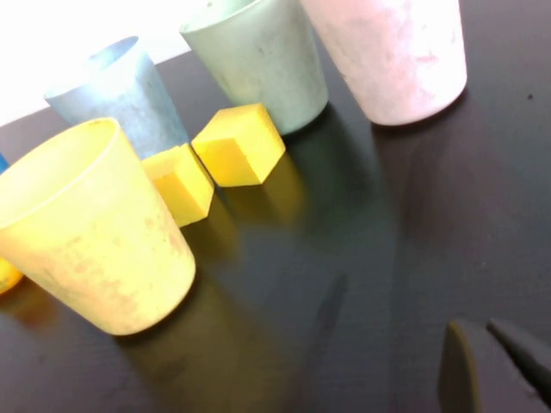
camera-to-yellow cup located at <90, 228> distance: 0.200 m
closer one (the surface at <224, 281>, the surface at <84, 274>): The surface at <84, 274>
nearer to lens (the surface at <541, 80> / the surface at <287, 400>): The surface at <287, 400>
the surface at <224, 281> ↔ the surface at <84, 274> distance: 0.064 m
measured depth of the surface at <512, 131>: 0.238 m
